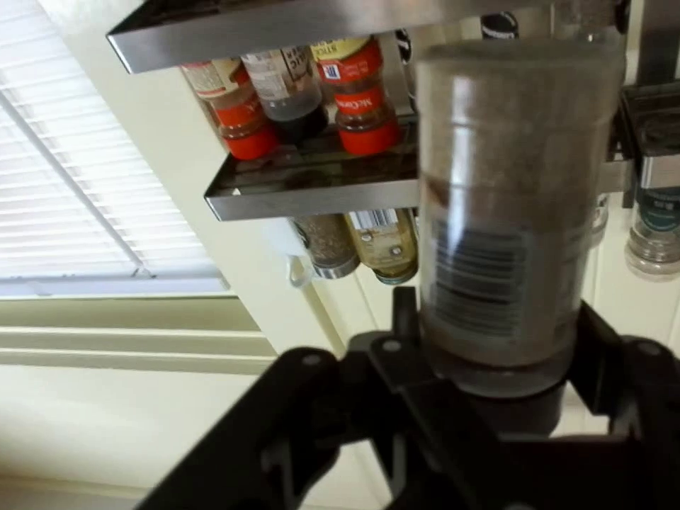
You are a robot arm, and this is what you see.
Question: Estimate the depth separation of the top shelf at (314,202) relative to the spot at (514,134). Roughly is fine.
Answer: 29 cm

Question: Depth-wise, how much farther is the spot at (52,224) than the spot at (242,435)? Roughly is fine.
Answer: 69 cm

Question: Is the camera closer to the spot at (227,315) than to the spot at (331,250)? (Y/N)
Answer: N

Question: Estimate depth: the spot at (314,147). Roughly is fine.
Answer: 42 cm

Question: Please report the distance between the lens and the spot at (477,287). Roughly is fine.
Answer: 12 cm

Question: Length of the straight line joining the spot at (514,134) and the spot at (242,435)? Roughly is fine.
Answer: 8 cm

